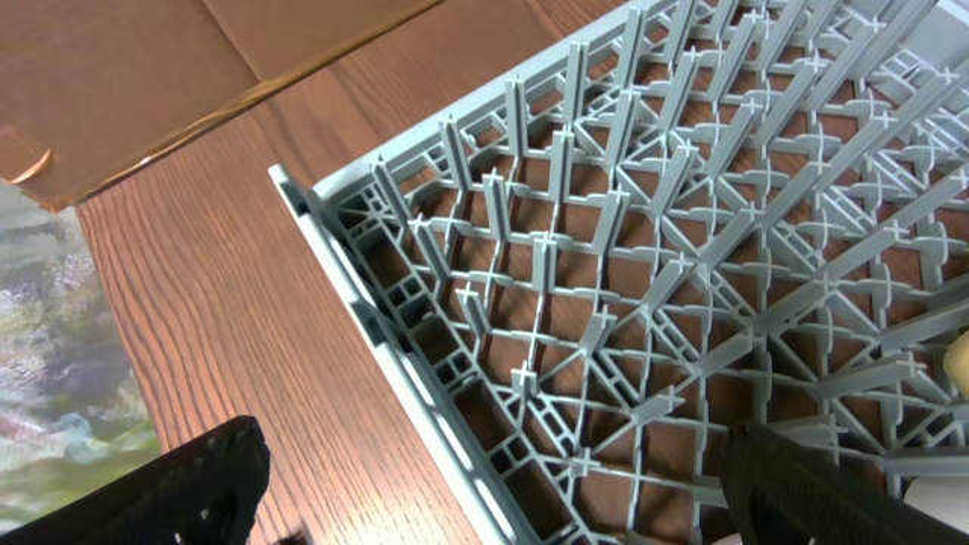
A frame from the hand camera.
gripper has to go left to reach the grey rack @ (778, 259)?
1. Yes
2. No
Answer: 2.
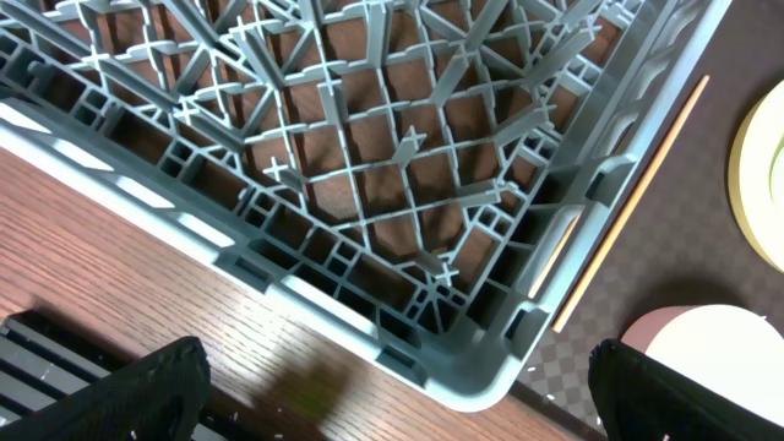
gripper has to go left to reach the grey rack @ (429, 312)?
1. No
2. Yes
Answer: 1.
